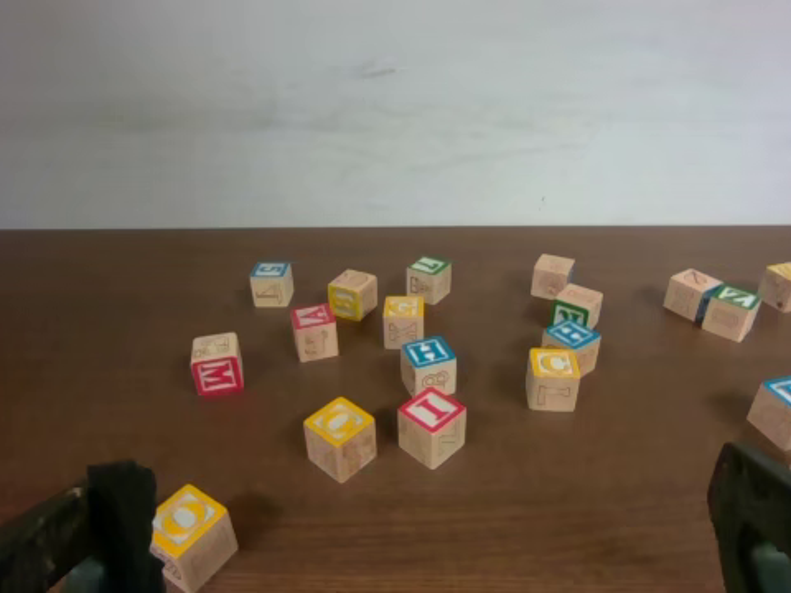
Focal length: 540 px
The cube at x=432, y=417 width? Give it in mm. A rough figure will do. Digits only. Answer: 43
